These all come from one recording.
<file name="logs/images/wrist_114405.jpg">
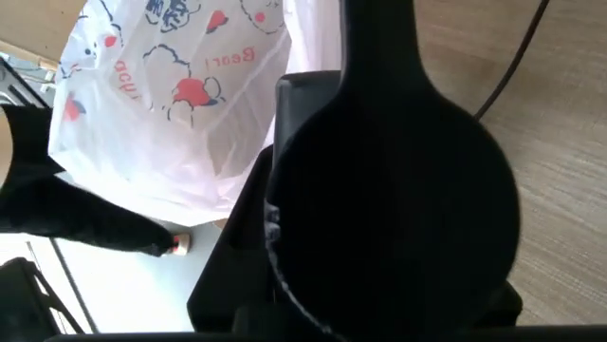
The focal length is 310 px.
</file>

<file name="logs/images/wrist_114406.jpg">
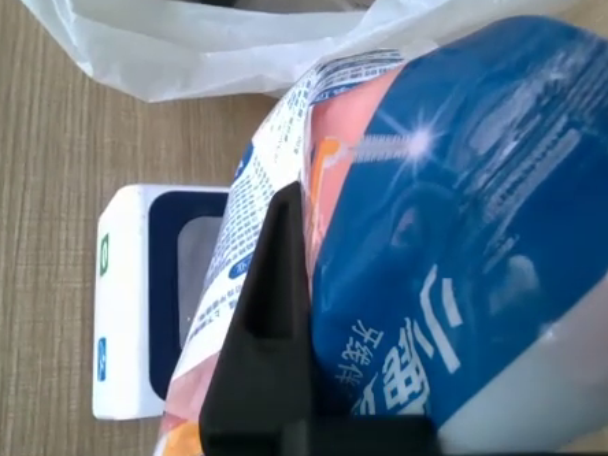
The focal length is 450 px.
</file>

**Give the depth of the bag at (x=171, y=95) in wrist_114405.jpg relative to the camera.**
Approx. 38.3 cm.

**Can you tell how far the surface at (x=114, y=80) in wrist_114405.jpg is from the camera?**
Approx. 31.1 cm.

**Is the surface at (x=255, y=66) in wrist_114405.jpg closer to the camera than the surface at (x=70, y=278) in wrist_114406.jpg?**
No.

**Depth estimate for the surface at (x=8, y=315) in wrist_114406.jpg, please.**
Approx. 19.5 cm.

